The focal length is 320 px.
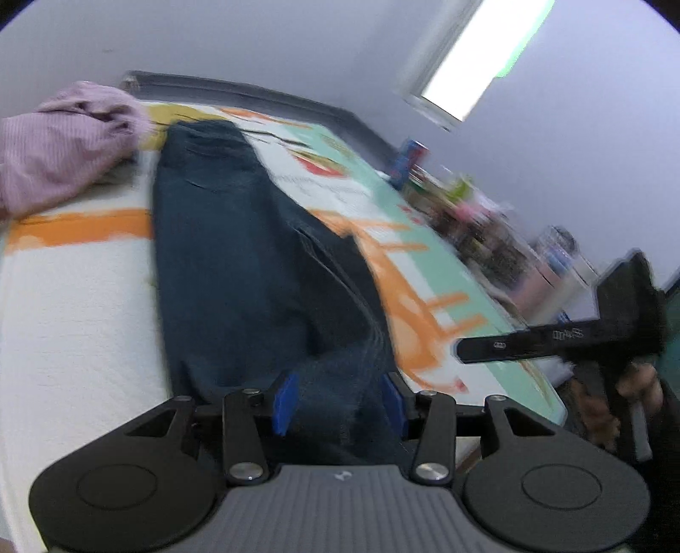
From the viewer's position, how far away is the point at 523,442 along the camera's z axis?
0.06m

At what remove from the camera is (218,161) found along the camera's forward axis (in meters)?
0.48

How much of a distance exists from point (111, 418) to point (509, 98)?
1.82 m

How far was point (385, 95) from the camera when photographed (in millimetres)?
1709

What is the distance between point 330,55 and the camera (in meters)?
1.56

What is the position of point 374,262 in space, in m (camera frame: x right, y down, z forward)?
(0.053, -0.068, 0.539)

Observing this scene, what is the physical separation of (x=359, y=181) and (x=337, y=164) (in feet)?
0.27

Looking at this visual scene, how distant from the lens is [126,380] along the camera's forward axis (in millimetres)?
228

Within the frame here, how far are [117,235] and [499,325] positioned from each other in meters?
0.68

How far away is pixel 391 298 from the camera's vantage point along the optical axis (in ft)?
1.60

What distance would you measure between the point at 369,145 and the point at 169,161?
5.375 feet

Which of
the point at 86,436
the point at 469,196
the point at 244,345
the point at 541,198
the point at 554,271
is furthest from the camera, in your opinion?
the point at 541,198

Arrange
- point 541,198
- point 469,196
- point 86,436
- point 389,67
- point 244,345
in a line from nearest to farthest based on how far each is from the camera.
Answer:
1. point 86,436
2. point 244,345
3. point 469,196
4. point 541,198
5. point 389,67

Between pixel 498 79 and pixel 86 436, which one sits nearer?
pixel 86 436

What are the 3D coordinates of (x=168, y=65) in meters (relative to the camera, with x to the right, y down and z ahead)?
(-0.909, -1.237, 1.143)

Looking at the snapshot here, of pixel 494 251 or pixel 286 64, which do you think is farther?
pixel 286 64

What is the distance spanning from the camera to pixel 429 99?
63.92 inches

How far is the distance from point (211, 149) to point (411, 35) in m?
1.80

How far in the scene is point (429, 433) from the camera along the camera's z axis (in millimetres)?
72

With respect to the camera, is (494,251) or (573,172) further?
(573,172)

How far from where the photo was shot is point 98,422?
19.3 cm

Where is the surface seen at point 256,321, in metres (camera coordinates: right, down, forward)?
(-0.088, 0.019, 0.320)

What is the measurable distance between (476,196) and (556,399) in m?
0.59
